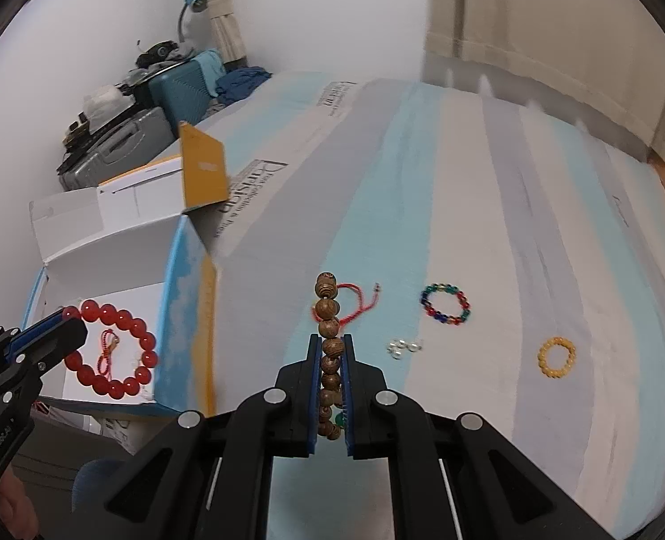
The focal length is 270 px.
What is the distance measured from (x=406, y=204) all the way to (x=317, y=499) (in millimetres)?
468

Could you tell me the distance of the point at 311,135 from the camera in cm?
68.0

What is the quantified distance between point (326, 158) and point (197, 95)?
0.784 meters

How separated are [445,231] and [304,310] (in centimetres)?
26.4

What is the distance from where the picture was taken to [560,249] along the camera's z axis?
38.5 centimetres

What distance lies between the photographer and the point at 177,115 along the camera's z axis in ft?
2.710

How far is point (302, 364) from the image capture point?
0.096 meters

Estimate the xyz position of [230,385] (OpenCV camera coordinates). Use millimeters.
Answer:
(-122, 138, 292)

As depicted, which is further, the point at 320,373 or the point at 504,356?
the point at 504,356

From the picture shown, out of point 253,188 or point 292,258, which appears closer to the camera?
point 292,258

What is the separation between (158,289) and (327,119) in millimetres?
665

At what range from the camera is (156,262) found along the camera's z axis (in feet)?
1.162

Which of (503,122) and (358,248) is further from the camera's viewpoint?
(503,122)

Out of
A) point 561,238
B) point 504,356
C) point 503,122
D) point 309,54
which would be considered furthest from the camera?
point 309,54

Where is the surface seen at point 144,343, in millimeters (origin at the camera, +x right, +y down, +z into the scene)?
(-138, 53, 161)

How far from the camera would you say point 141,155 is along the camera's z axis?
0.754 m

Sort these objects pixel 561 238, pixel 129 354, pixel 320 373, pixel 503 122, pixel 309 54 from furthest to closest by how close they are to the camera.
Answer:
1. pixel 309 54
2. pixel 503 122
3. pixel 561 238
4. pixel 129 354
5. pixel 320 373

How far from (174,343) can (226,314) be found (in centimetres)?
12.4

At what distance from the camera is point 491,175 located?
20.93 inches

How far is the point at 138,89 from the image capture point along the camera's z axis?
0.687 metres

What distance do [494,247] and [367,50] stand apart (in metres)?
0.995

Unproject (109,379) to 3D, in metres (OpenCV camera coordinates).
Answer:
(-0.336, 0.161, 0.285)

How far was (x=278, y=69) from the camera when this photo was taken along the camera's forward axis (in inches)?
40.17
